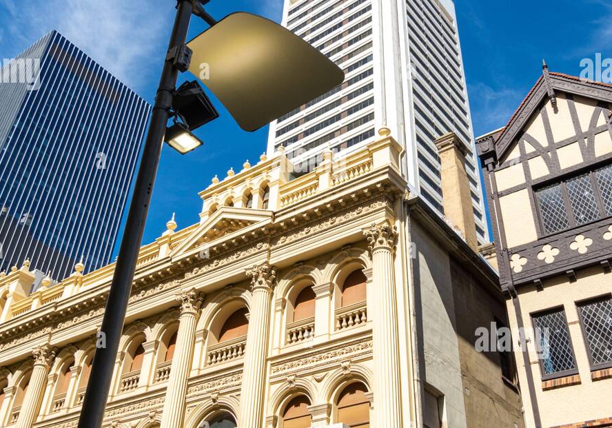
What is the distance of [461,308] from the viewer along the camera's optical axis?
909 inches

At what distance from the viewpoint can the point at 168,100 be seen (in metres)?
5.72

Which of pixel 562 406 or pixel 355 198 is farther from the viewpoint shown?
pixel 355 198

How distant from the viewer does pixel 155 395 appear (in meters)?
23.9

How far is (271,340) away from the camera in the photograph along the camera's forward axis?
71.4ft

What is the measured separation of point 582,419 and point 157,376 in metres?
15.4

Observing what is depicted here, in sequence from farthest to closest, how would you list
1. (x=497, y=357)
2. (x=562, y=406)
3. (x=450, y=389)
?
(x=497, y=357), (x=450, y=389), (x=562, y=406)

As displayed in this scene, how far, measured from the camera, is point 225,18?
5640mm

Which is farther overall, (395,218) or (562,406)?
(395,218)

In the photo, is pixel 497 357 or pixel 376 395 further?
pixel 497 357

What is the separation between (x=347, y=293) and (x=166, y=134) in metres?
16.0

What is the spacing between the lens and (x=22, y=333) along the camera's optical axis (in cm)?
3143

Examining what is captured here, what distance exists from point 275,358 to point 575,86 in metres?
13.3

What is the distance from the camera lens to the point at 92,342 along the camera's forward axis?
1116 inches

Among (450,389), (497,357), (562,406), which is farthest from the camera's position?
(497,357)

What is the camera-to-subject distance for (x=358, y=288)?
21.4 m

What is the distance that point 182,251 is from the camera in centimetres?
2573

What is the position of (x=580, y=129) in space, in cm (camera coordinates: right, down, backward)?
(876, -271, -2009)

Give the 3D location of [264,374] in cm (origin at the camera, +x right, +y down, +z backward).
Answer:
(-137, 526, -2094)

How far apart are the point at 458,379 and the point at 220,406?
8.02m

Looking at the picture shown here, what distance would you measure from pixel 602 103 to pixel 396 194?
23.2 feet

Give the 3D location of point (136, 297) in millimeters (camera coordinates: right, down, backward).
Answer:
(-7159, 3505, -26832)

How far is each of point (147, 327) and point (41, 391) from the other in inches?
269
